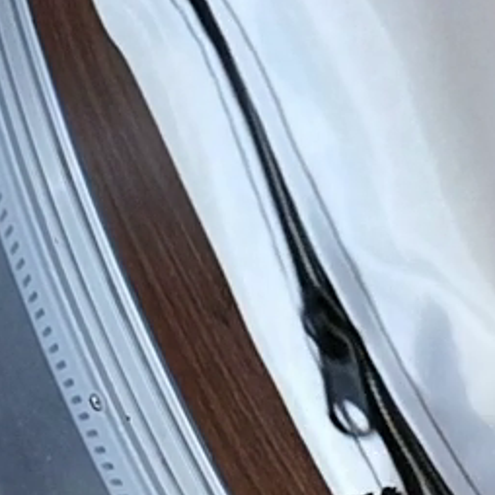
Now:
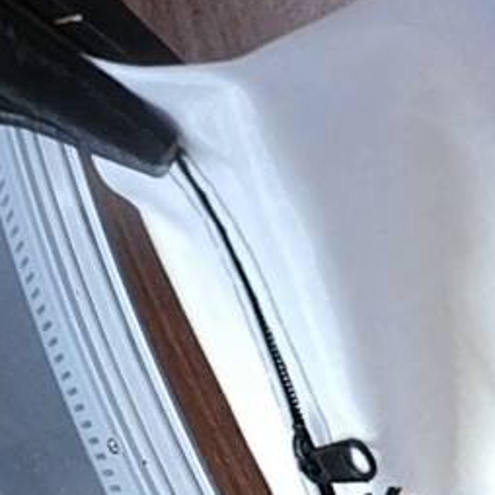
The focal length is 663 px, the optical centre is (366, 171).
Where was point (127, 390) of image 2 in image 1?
[108, 340]
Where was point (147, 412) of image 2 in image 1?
[129, 362]
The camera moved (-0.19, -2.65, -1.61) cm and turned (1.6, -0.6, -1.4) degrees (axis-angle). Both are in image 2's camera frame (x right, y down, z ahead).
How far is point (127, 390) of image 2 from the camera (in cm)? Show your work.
In image 1: (108, 340)
Lens distortion: too large to triangulate
Depth by eye: about 33.3 cm
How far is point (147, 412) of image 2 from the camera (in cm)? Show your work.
In image 1: (129, 362)
Lens distortion: too large to triangulate
Depth by eye: about 32.4 cm
